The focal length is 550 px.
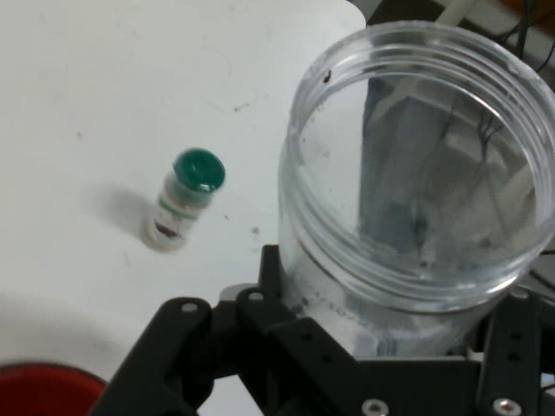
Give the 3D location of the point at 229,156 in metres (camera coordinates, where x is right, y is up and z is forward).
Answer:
(-0.047, 0.051, 0.543)

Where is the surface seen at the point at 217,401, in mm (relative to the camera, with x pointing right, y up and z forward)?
(-45, -147, 420)

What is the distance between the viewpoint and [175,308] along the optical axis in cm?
13.9

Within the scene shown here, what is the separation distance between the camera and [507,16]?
113.0cm

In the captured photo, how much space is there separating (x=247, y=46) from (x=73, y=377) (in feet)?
1.396

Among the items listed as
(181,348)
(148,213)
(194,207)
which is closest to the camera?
(181,348)

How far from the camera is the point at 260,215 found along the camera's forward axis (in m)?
0.522

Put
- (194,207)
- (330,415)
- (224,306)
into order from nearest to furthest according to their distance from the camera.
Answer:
(330,415)
(224,306)
(194,207)

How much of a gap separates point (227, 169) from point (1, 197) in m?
0.198

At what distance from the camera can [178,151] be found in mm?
520

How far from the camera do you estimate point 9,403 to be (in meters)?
0.335

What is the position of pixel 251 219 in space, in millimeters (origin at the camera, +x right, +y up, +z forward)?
(-24, -11, 516)

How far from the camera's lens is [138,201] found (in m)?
0.477

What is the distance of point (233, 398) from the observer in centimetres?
42.6

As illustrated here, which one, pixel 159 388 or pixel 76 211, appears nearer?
pixel 159 388

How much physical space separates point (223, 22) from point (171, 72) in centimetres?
11.2

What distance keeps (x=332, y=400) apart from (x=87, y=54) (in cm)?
51.0

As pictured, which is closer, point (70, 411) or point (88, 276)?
point (70, 411)

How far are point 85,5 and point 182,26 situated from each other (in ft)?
0.328

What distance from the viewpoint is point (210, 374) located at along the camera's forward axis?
5.54 inches

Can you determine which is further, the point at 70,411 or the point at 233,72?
the point at 233,72

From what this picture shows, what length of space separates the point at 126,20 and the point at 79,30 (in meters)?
0.053

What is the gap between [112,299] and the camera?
426 mm
